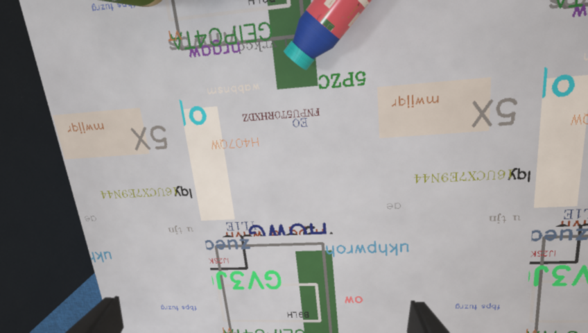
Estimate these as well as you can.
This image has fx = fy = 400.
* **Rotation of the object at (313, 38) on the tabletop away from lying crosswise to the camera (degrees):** 51°
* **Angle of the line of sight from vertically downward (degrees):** 19°
